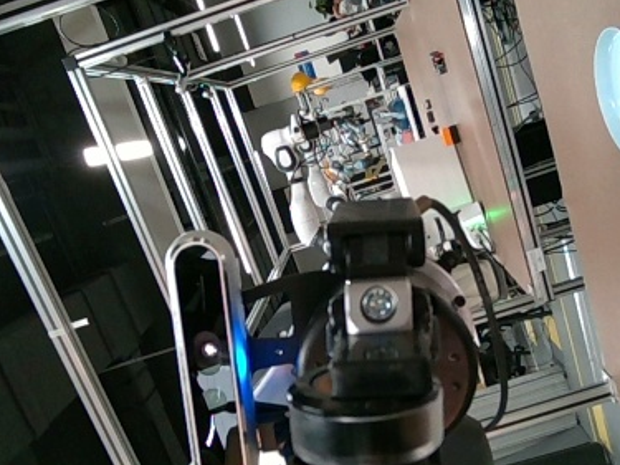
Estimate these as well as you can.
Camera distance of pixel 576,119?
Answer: 113.1 centimeters
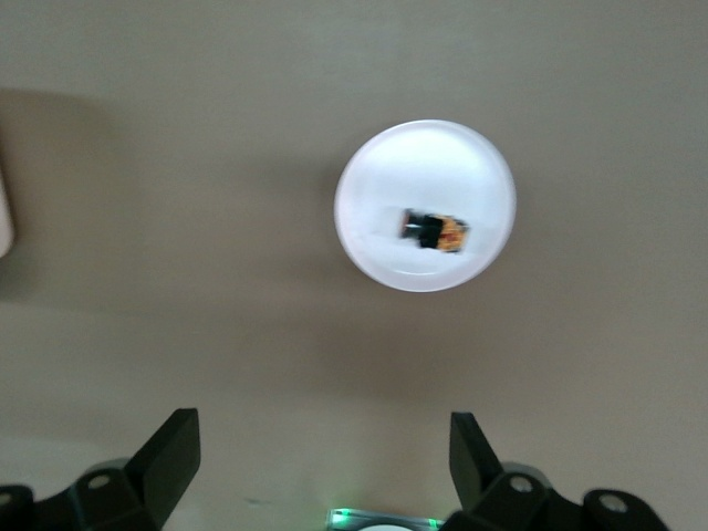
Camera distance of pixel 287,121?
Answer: 44.5 centimeters
